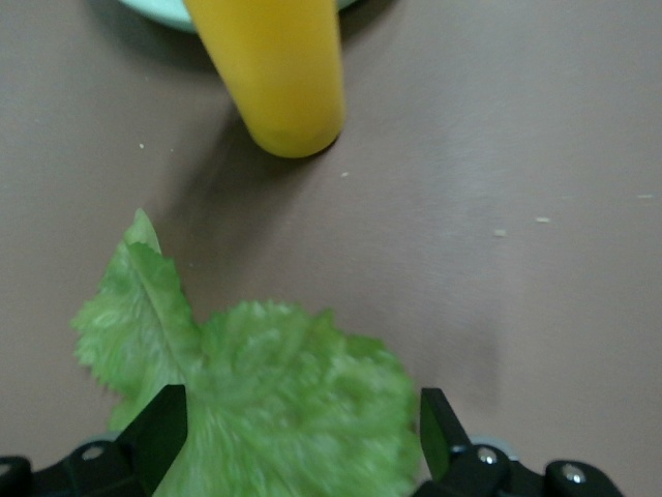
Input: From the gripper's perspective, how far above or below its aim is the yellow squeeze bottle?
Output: 12.5 cm up
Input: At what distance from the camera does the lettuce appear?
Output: around 15.2 cm
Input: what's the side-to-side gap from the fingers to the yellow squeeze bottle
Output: 0.7 cm left
